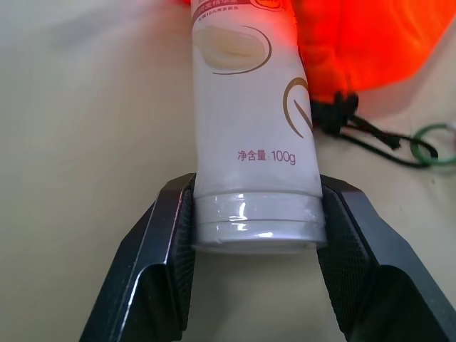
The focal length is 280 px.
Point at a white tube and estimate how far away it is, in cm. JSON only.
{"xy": [257, 195], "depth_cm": 7.3}
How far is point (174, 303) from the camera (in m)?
0.065
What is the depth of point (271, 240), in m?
0.069
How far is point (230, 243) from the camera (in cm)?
7.1
